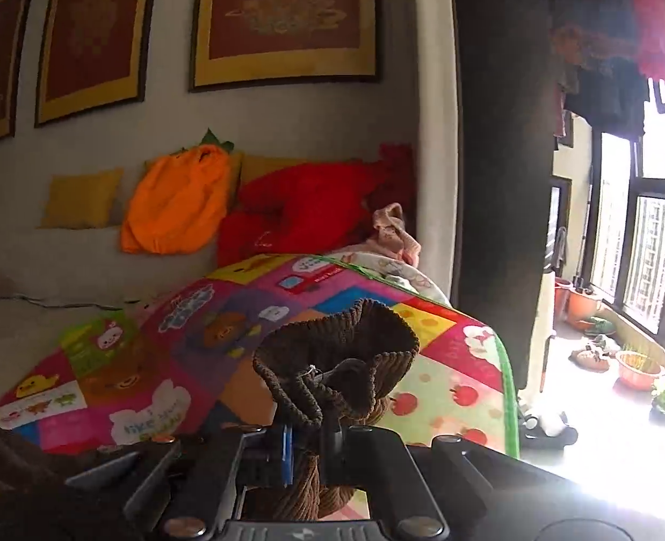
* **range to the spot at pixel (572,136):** 2.8 metres
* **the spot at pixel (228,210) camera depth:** 1.2 metres
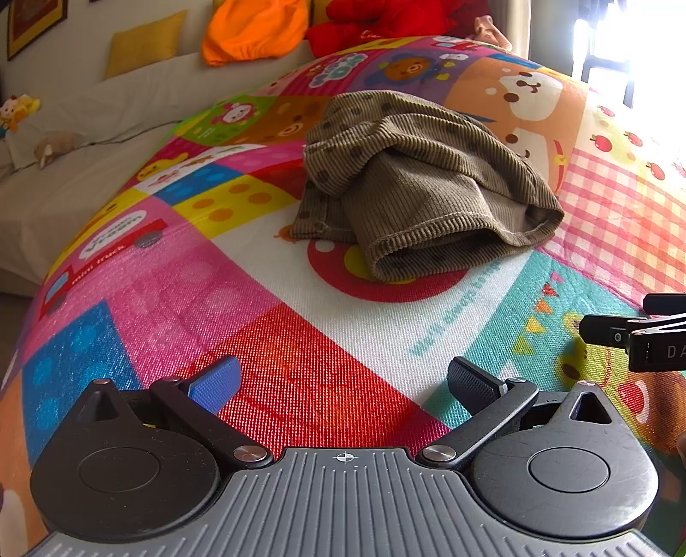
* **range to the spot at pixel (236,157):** 0.4 metres
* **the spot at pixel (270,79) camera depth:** 0.9 metres
